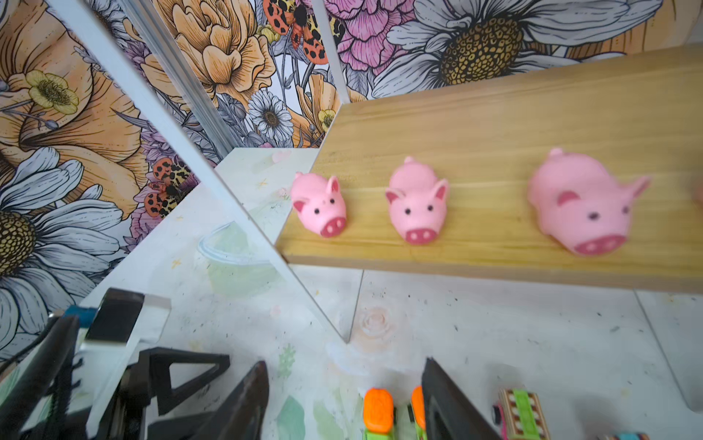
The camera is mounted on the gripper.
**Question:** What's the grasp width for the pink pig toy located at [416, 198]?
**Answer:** 3.3 cm.

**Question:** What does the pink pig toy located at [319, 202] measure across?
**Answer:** 2.9 cm.

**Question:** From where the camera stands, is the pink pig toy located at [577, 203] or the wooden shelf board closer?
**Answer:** The pink pig toy.

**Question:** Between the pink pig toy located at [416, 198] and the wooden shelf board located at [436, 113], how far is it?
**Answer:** 13.0 cm.

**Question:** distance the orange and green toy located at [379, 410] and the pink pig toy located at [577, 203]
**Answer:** 19.4 cm.

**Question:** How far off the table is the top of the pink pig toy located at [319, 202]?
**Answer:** 19.1 cm.

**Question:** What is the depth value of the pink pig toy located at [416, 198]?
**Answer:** 12.7 cm.

